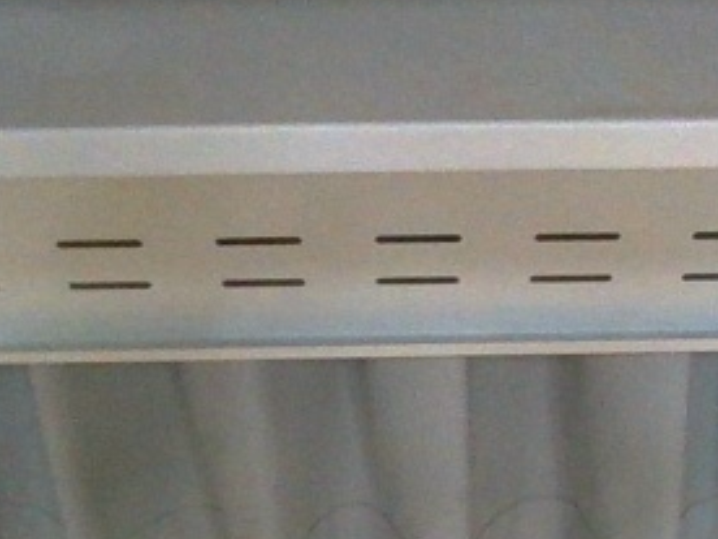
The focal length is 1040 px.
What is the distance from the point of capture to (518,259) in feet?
2.185

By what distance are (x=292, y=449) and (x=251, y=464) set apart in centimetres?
3.1

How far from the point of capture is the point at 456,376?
2.258ft

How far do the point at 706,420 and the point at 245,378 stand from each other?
0.322 metres

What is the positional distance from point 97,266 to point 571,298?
311 mm

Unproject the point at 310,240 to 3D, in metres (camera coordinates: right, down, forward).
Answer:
(-0.030, -0.017, 0.648)

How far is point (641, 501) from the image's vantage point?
27.99 inches

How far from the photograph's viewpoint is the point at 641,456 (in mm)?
700

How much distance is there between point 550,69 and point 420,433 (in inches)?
11.53

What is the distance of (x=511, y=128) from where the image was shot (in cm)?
46.6

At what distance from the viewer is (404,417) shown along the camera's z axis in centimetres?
69.6

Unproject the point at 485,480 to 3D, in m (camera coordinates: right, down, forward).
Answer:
(0.092, 0.154, 0.746)

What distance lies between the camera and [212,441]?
70.8 cm

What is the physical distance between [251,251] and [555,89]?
246 mm

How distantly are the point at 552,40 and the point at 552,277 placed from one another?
0.639 ft

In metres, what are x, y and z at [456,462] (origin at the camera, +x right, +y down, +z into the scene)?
(0.068, 0.134, 0.711)

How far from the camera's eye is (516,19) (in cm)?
54.0

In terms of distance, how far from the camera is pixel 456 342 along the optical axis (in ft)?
2.196
